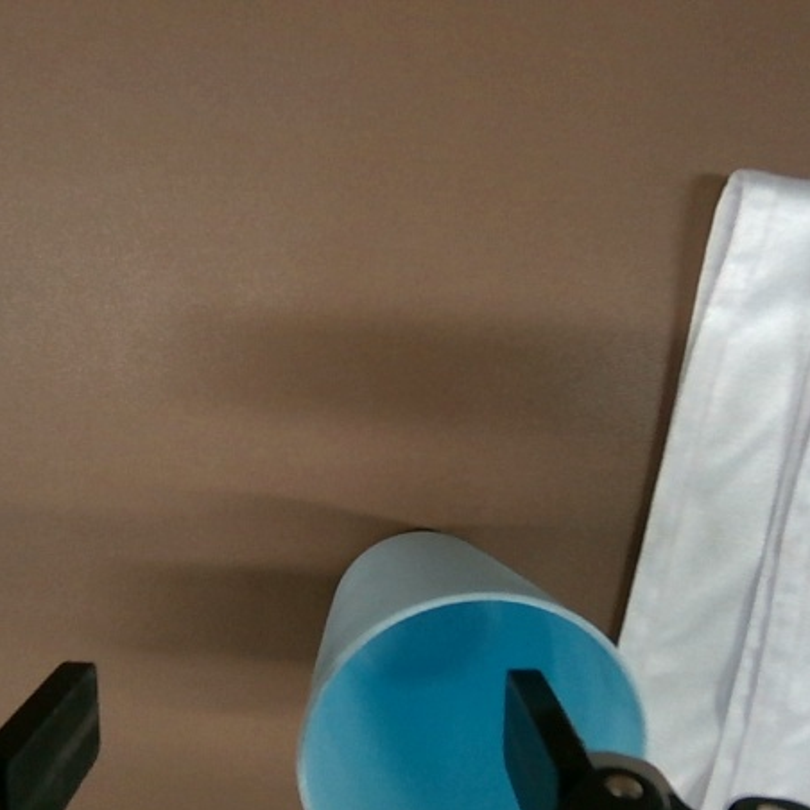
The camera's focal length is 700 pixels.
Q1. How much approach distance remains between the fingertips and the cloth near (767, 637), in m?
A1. 0.069 m

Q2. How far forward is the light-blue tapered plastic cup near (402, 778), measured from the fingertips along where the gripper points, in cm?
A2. 2.2 cm

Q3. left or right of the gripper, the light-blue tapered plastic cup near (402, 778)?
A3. Right

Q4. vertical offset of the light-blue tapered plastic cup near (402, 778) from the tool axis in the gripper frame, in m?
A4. 0.033 m down

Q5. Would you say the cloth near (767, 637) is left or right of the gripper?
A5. Right

